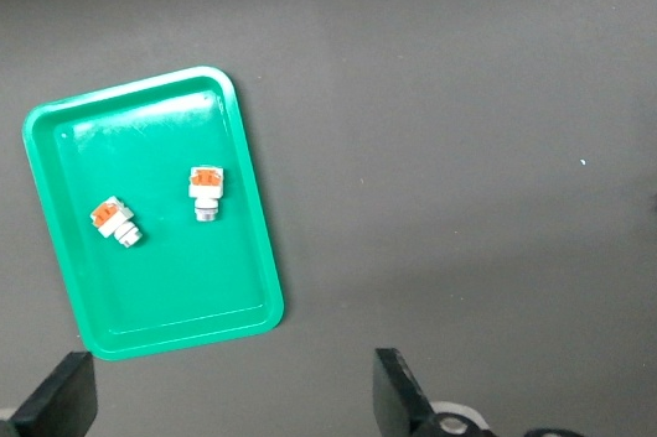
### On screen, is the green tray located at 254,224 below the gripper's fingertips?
No.

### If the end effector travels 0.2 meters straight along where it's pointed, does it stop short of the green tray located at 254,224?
Yes.

